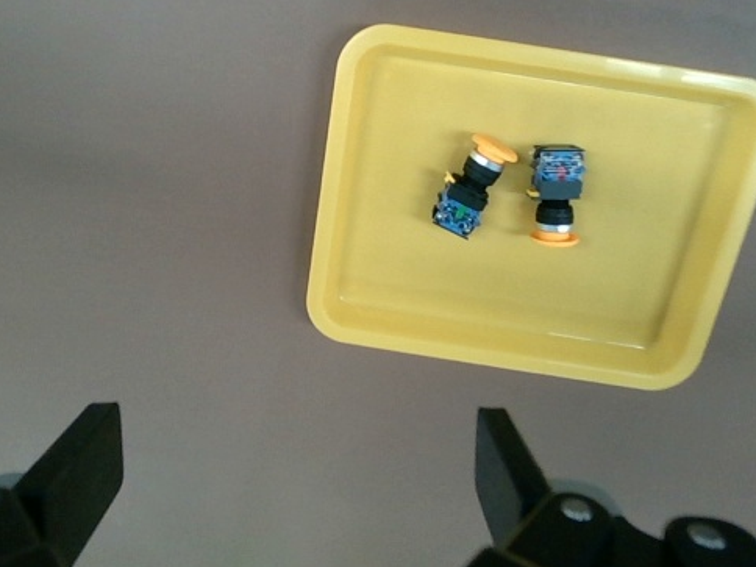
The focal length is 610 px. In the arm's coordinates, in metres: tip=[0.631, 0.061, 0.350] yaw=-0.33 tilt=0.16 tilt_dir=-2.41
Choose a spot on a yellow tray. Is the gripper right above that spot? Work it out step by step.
Yellow tray: pixel (616, 308)
Where the gripper would land: (359, 166)
Gap right in the picture ≈ 0.221 m
Gap up in the picture ≈ -0.125 m
Picture right, in the arm's axes = (cos(yaw), sin(yaw)) = (cos(-0.33), sin(-0.33)) = (0.946, -0.324)
Picture up, in the arm's axes = (-sin(yaw), cos(yaw)) = (0.324, 0.946)
Move = gap right × picture right + gap up × picture up = 0.221 × (0.946, -0.324) + (-0.125) × (0.324, 0.946) = (0.169, -0.190) m
Goal = tip + move = (0.631, 0.061) + (0.169, -0.190) = (0.800, -0.129) m
Length of the move = √(0.169² + (-0.190)²) = 0.254 m
Lined up (within 0.02 m)? 0.254 ≥ 0.02, so no
